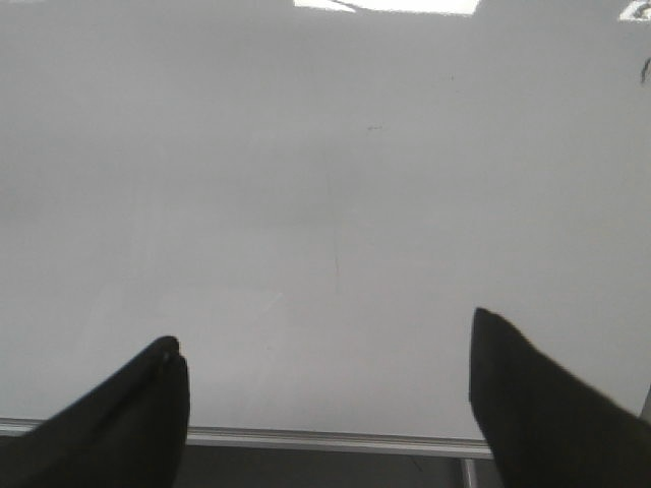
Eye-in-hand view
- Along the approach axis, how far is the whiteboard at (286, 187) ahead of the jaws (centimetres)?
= 21.9
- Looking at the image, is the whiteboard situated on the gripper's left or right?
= left
